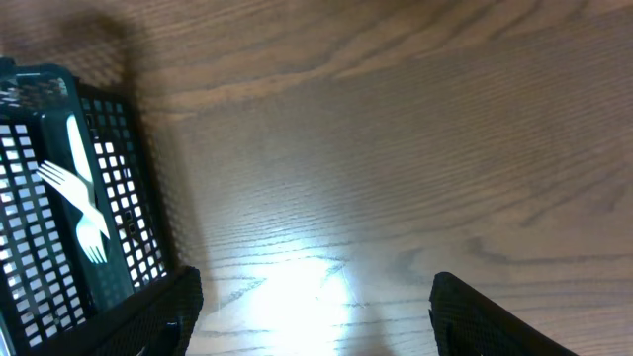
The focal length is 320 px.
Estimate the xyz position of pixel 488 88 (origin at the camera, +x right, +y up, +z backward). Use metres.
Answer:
(0.160, 0.081, -0.292)

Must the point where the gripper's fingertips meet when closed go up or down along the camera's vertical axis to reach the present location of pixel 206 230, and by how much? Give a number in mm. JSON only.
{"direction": "down", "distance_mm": 22}

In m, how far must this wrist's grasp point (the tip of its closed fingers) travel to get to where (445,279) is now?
0.038

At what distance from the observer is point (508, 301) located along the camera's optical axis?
0.321 metres

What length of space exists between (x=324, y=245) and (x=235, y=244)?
0.093 metres

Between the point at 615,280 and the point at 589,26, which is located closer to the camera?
the point at 589,26

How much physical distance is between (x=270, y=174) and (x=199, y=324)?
19.0 cm

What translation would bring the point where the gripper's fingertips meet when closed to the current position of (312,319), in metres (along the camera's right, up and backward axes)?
(-0.001, -0.119, -0.249)

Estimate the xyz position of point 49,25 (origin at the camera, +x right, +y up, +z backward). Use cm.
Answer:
(-26.2, 15.0, -31.6)

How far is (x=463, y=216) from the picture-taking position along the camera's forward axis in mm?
312

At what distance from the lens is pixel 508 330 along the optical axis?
60mm

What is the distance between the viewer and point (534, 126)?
294 millimetres

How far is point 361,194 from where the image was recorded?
1.041 feet

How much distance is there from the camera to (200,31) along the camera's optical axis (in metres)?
0.305

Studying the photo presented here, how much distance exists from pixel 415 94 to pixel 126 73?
0.932 ft

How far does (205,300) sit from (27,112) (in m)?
0.259

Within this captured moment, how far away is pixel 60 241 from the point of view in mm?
329

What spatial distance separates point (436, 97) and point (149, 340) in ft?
0.963

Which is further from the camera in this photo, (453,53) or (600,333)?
(600,333)

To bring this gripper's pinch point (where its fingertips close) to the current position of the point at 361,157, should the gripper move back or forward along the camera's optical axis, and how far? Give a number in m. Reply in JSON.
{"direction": "forward", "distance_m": 0.217}

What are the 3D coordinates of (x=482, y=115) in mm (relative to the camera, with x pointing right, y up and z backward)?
(156, 57, -296)

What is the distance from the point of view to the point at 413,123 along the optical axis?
0.303 metres

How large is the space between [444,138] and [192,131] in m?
0.246

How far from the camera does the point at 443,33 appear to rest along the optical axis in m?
0.288
